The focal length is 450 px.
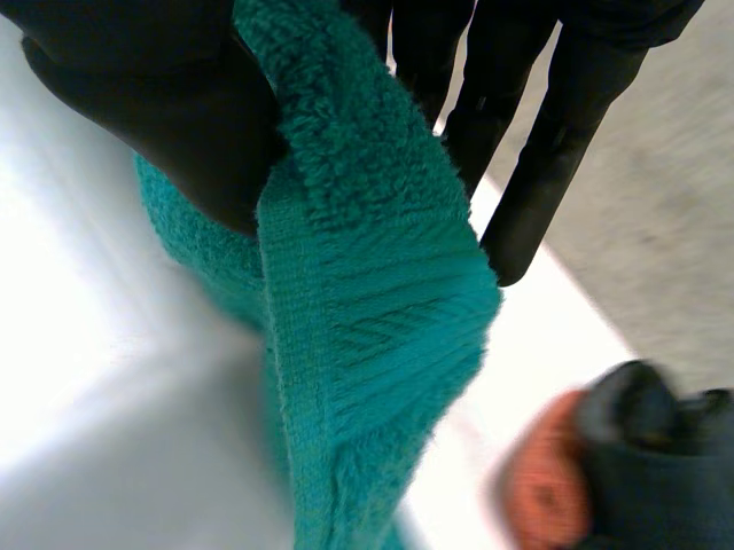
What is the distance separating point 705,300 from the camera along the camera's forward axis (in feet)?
1.792

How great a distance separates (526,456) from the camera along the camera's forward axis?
28.6cm

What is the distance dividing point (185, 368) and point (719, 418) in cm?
31.9

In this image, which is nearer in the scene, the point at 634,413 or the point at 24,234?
the point at 24,234

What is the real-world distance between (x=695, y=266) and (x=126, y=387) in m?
0.616

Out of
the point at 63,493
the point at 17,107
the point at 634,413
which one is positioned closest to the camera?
the point at 63,493

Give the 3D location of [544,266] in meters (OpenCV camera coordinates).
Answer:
(0.237, -0.006, 0.591)

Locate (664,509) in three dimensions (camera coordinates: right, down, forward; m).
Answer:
(0.146, 0.115, 0.216)

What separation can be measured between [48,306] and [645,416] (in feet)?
1.180

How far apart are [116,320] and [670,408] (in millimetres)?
357

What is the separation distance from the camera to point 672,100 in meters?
0.515

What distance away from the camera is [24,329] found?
194 millimetres

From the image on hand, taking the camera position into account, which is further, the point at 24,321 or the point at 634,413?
the point at 634,413

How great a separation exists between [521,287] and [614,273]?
179 mm

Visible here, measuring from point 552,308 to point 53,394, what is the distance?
0.488 metres

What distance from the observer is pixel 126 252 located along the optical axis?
0.244 metres

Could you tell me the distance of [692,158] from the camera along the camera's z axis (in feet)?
1.700

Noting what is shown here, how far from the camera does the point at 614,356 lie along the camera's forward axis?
56.3 cm

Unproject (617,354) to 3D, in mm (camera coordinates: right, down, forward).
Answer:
(325, 107, 574)

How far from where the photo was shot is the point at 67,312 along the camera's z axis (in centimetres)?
20.8

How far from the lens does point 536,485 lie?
25.7 centimetres

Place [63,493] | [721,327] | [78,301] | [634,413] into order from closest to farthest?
[63,493] → [78,301] → [634,413] → [721,327]
